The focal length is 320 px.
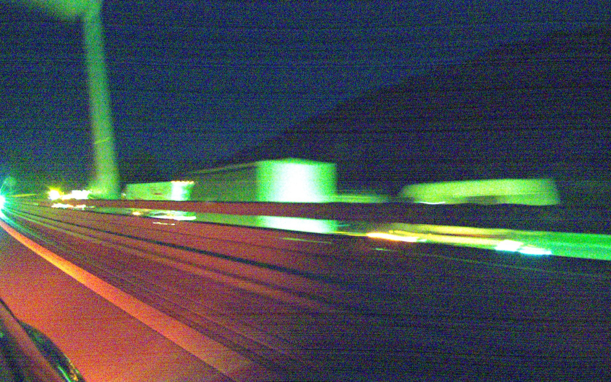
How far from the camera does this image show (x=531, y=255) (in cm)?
188

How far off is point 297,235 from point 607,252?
876 centimetres

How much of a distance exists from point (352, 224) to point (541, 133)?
8645cm

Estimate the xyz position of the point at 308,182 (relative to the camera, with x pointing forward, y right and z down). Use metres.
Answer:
(10.81, 0.27, -0.24)

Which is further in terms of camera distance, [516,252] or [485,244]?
[485,244]

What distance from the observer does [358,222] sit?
2.83 metres

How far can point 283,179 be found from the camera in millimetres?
9820

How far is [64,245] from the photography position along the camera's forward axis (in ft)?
31.4

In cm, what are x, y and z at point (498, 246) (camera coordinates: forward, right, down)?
(207, 129, 36)

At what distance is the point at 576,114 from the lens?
6374 centimetres

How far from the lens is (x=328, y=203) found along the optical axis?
3.01m

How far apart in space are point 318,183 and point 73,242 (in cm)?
806

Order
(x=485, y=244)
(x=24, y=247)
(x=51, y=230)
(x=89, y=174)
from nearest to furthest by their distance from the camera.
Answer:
(x=485, y=244)
(x=24, y=247)
(x=89, y=174)
(x=51, y=230)

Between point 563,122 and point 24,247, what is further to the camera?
point 563,122

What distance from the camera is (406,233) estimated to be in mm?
2574

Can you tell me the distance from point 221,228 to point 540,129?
81.7 m

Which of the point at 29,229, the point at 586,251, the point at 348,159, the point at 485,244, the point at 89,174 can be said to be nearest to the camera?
the point at 586,251

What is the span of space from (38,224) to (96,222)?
10.2m

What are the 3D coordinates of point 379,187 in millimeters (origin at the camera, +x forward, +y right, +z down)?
(17245, 4297, -100)

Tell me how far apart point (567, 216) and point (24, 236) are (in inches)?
624

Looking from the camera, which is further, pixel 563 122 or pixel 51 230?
pixel 563 122

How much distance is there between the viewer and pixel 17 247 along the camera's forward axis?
9478 mm

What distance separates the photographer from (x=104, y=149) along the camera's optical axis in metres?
10.3
